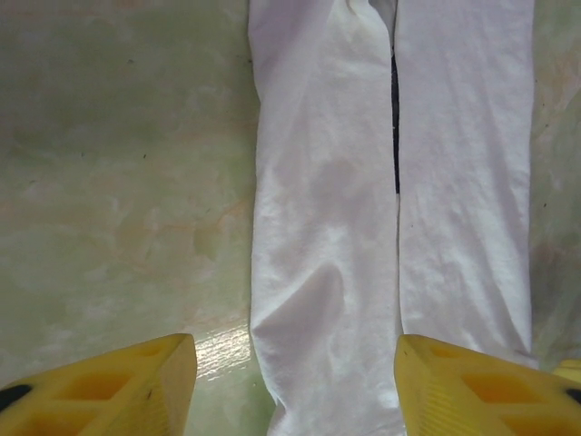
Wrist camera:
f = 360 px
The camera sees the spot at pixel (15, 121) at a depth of 0.16 m.
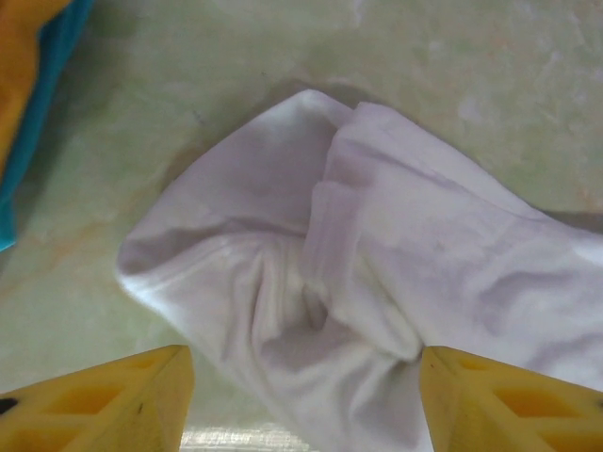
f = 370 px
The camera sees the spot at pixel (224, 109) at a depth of 0.20 m.
